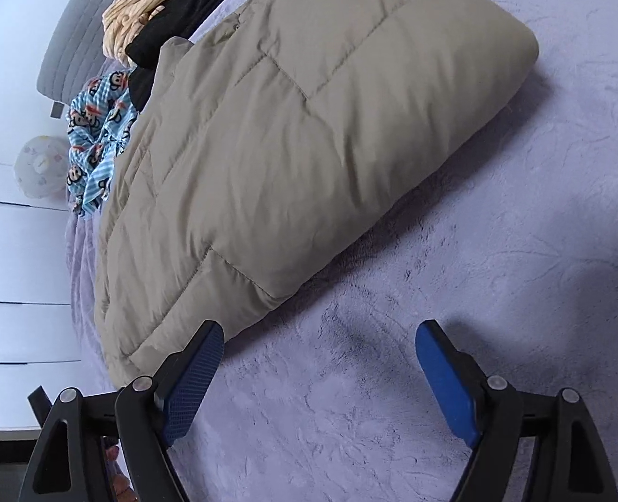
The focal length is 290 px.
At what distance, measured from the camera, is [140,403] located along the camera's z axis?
0.063 metres

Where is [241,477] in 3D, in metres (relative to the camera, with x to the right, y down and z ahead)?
(-0.069, 0.223, 0.214)

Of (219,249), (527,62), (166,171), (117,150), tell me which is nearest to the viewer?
(527,62)

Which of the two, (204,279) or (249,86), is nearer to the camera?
(249,86)

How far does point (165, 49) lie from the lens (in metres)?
0.240

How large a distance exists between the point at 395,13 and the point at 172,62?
26.5 cm

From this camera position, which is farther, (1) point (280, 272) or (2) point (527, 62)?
(1) point (280, 272)

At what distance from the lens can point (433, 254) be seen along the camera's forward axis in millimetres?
132

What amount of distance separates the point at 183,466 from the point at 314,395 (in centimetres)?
29.8

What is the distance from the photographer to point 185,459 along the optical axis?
0.288 m

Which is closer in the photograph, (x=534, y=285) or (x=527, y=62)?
(x=527, y=62)

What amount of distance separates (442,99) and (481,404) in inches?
4.00

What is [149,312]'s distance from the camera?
19.8 centimetres

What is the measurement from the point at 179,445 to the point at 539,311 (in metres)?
0.420

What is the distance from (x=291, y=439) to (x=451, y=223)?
185 mm

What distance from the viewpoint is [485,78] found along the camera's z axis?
7.8 cm

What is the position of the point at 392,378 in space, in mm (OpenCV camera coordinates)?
(45, 69, 141)

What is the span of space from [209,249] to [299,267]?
0.049m

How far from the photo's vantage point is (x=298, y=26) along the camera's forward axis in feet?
0.388

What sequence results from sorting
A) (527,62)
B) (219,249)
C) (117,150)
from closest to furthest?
1. (527,62)
2. (219,249)
3. (117,150)

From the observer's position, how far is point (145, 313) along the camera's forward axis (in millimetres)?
202

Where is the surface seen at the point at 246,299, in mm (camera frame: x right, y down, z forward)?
(-35, 27, 155)

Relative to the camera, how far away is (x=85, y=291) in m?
0.635
